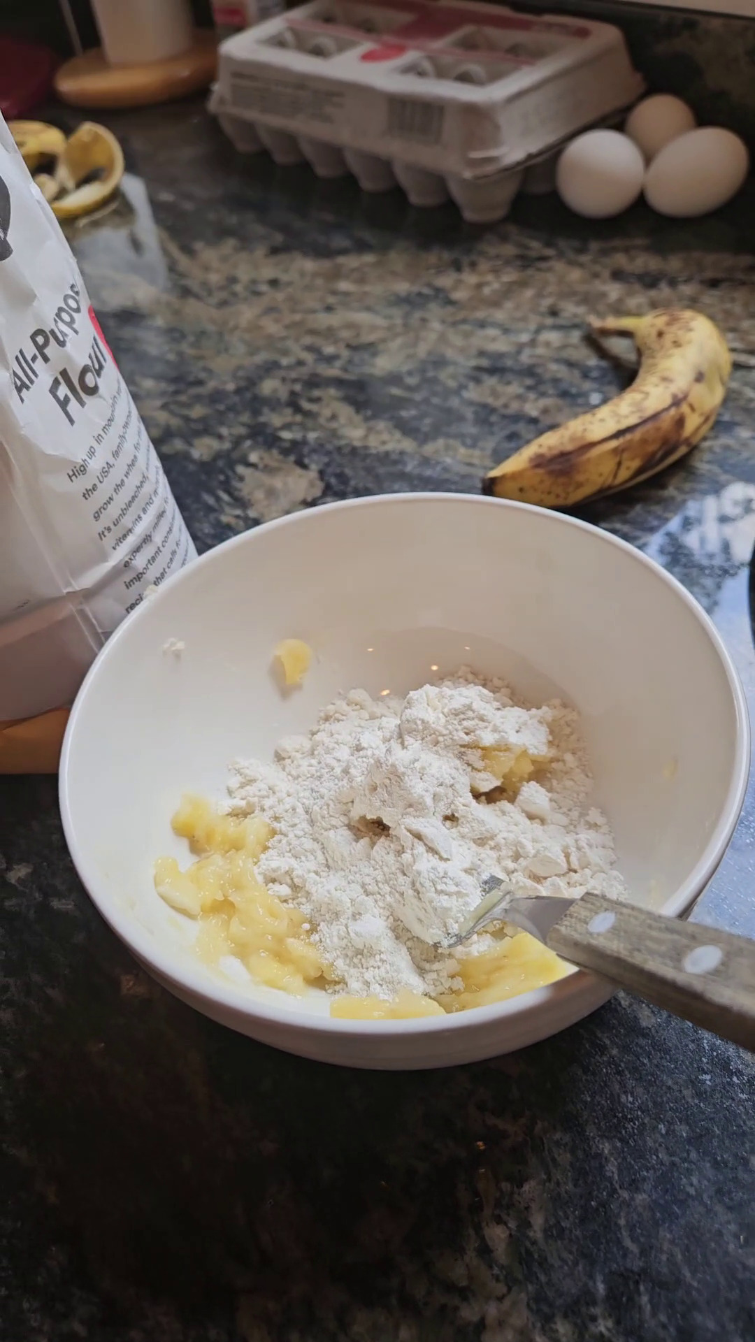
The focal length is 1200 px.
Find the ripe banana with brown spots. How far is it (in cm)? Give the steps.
Location: (629, 418)
Endpoints: (521, 501), (723, 337)
Span in pixels = sqrt((723 - 521)^2 + (501 - 337)^2) = 260 px
True span: about 10.3 cm
Depth = focal length * true span / span in pixels = 1200 * 10.3 / 260 = 47.5 cm
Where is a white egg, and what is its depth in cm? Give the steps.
Location: (696, 172)
Endpoints: (648, 203), (743, 142)
Span in pixels = sqrt((743 - 648)^2 + (203 - 142)^2) = 113 px
True span: about 5.8 cm
Depth = focal length * true span / span in pixels = 1200 * 5.8 / 113 = 61.6 cm
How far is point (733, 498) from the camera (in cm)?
48.7
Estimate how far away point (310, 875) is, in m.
0.361
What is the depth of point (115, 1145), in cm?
33.4
